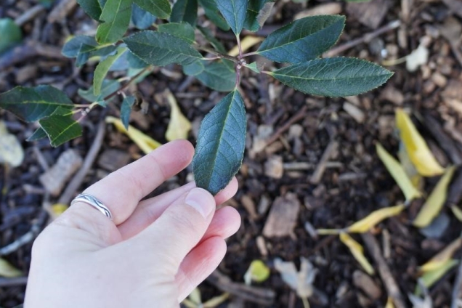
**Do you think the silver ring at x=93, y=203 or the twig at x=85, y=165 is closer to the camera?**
the silver ring

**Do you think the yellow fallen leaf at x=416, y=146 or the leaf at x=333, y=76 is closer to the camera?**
the leaf

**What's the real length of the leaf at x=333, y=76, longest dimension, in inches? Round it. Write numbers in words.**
two inches

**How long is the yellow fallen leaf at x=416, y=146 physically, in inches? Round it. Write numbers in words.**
two inches

